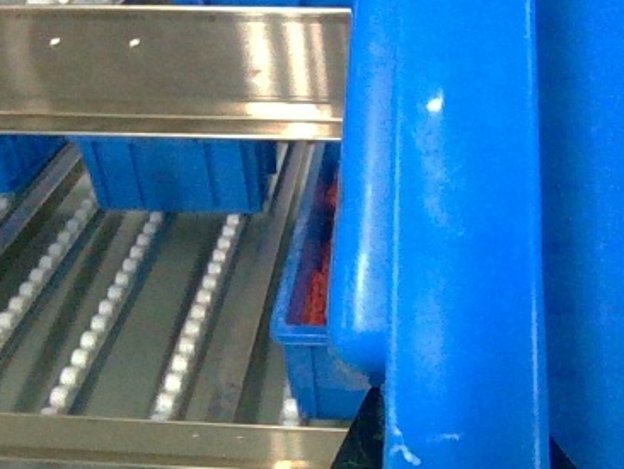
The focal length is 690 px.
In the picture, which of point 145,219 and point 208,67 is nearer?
point 208,67

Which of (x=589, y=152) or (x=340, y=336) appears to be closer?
(x=340, y=336)

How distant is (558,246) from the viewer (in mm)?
215

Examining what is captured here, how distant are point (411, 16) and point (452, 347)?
0.117 ft

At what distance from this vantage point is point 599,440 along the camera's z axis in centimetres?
20.6

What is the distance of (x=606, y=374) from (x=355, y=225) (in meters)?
0.173

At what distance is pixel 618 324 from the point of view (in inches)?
8.55

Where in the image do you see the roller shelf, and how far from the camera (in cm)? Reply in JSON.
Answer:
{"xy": [80, 63], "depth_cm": 53.2}

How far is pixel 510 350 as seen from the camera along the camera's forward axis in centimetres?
6.5

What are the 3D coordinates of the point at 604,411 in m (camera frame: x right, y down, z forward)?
(0.092, 0.056, 0.209)

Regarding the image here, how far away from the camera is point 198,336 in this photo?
1051 mm

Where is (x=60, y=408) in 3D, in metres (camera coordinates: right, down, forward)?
(-0.353, 0.246, 0.992)

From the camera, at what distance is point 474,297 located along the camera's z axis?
0.222 feet

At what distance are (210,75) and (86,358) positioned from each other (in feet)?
2.170

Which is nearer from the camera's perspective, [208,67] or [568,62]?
[568,62]

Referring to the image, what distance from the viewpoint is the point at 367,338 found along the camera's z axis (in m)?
0.067

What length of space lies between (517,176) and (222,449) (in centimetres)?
91.9

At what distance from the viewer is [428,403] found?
0.227 feet
